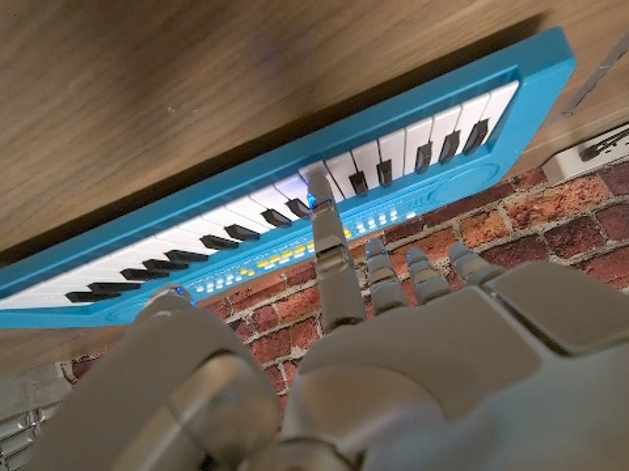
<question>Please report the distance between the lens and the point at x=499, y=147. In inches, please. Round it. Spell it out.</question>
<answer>Eight inches</answer>
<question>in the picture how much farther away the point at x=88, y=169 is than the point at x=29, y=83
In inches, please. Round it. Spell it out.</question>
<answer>Two inches</answer>
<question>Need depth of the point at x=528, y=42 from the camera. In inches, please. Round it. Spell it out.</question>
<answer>Six inches</answer>
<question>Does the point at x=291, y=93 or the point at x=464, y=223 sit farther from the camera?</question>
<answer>The point at x=464, y=223</answer>
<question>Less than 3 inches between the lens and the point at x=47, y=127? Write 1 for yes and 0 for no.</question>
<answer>0</answer>
